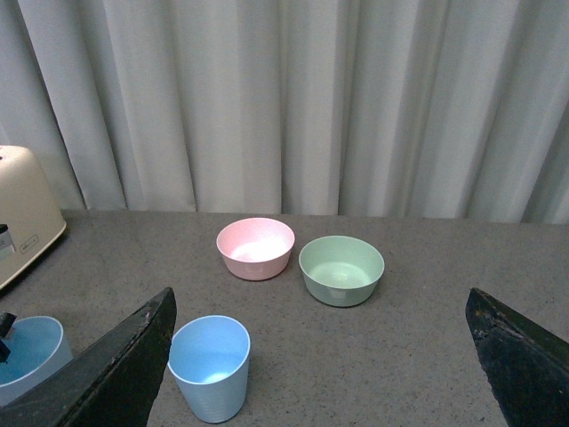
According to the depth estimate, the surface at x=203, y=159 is 0.662 m from the camera.
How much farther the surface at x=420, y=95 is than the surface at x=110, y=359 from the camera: 0.548 m.
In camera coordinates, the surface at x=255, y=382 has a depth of 0.385 m.
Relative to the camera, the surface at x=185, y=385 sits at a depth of 0.303 m.
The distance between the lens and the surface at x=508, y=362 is 0.082 m.
